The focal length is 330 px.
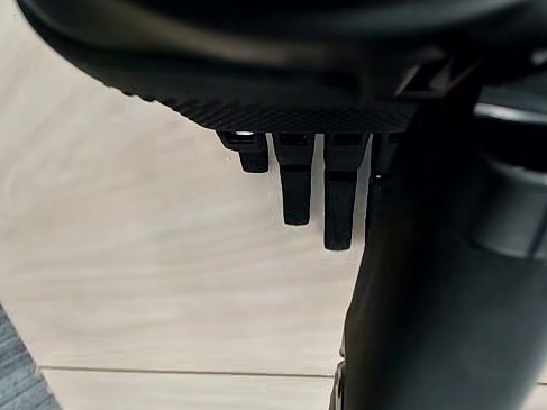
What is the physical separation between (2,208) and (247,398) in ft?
0.95

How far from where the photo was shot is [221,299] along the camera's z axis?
0.828 feet

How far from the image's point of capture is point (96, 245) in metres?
0.30

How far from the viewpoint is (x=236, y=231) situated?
22.3cm

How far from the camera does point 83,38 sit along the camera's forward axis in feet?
0.18

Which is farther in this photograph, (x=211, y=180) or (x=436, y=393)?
(x=211, y=180)

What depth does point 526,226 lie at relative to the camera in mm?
38

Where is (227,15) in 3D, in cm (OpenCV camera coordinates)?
(-0.6, -2.4, 4.6)

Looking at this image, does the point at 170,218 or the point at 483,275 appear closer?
the point at 483,275

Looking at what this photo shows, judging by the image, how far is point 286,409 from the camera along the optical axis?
26.2 cm

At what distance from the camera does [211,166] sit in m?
0.21

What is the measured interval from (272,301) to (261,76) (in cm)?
19.5

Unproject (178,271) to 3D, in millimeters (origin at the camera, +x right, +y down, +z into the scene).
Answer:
(-72, 51, 265)

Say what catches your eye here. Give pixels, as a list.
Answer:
- palm (282, 111)

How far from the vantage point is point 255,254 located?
0.727 feet

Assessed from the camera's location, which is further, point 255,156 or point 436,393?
point 255,156

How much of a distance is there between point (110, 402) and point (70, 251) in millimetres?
204

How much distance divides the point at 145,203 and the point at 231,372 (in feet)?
0.50
